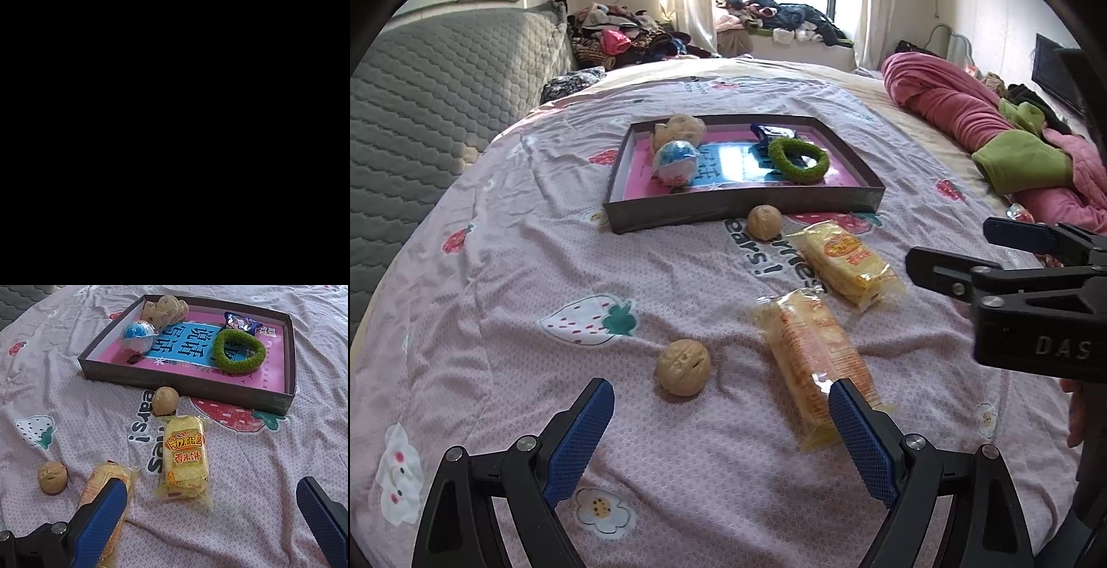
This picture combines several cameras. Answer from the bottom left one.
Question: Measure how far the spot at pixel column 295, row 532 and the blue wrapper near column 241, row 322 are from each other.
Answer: around 32.0 cm

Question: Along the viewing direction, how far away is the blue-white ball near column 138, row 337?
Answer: around 29.1 cm

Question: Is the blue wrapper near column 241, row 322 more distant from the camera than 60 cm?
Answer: no

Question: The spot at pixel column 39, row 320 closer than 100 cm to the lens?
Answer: yes

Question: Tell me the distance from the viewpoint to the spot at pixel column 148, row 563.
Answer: around 16.0 cm

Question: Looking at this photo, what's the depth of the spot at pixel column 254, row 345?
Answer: around 29.9 cm

